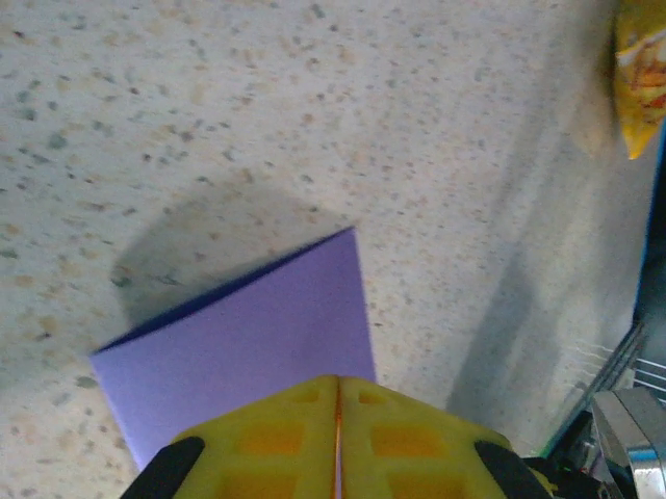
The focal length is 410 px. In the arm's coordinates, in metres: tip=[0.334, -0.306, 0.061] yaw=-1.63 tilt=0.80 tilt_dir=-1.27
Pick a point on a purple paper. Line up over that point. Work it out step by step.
Purple paper: pixel (289, 327)
Where the gripper would land: (234, 334)
Gap right in the picture ≈ 0.021 m
Gap up in the picture ≈ -0.004 m
Picture right, in the arm's axes = (cos(yaw), sin(yaw)) = (cos(-1.63), sin(-1.63)) = (-0.059, -0.998)
Picture up, in the arm's axes = (-sin(yaw), cos(yaw)) = (0.998, -0.059)
Move = gap right · picture right + gap up · picture up = 0.021 · (-0.059, -0.998) + (-0.004) · (0.998, -0.059) = (-0.005, -0.021) m
Goal = tip + move = (0.334, -0.306) + (-0.005, -0.021) = (0.329, -0.327) m
Distance to move = √((-0.005)² + (-0.021)²) = 0.022 m
Lined up before moving (within 0.02 m)? 0.022 ≥ 0.02, so no
